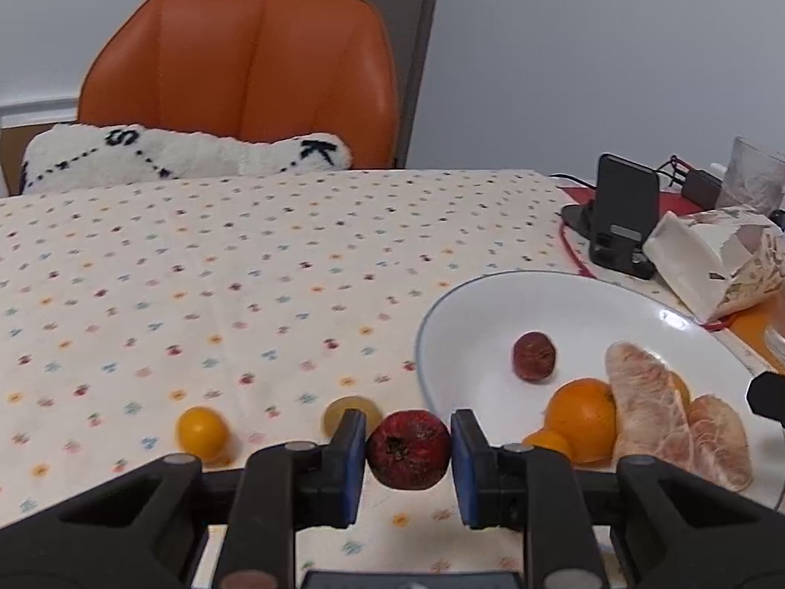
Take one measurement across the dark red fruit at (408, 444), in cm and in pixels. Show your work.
Physical size ≈ 2.1 cm
Edge pixels: (408, 410), (408, 491)
Apparent size = 491 − 410 = 81 px
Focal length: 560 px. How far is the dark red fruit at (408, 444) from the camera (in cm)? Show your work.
Distance = focal length × physical size / apparent size = 560 × 2.1 / 81 = 14.5 cm
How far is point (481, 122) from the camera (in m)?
1.521
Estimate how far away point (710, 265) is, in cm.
38.8
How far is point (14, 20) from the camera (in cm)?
111.6
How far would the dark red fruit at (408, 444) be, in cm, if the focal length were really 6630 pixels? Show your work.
Distance = focal length × physical size / apparent size = 6630 × 2.1 / 81 = 171.9 cm
